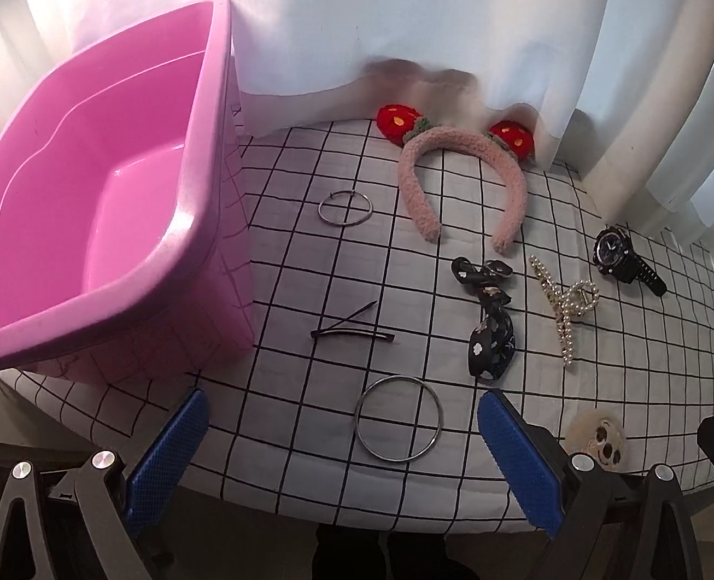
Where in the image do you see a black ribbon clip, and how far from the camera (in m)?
(489,321), 0.265 m

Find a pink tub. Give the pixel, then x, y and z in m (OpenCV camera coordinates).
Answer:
[87, 192], at (-0.334, -0.123, 0.304)

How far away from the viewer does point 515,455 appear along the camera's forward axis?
8.1 cm

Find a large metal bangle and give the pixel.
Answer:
(397, 417)

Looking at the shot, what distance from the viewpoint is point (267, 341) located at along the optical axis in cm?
27.9

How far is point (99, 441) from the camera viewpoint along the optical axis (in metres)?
0.217

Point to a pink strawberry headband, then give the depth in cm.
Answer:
[458, 139], 35.6 cm

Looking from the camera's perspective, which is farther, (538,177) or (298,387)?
(538,177)

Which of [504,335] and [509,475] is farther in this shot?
[504,335]

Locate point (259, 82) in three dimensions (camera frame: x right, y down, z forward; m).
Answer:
(-0.104, -0.226, 0.302)

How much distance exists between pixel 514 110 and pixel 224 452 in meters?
0.469

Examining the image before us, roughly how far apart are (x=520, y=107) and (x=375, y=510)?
44.3cm

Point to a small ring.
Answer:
[345,209]

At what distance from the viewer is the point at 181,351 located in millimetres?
214

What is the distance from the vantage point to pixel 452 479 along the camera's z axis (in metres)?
0.234

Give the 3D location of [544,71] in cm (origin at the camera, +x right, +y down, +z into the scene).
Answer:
(19.1, -21.9, 24.4)

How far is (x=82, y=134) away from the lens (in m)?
0.279

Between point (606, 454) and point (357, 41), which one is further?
point (357, 41)

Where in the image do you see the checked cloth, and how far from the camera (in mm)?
(288, 269), 306 mm

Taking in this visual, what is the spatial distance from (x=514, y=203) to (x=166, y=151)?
0.434 meters

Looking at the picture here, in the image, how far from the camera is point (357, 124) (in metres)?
0.392

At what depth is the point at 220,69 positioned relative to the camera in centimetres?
14.6

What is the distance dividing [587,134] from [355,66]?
1.019ft
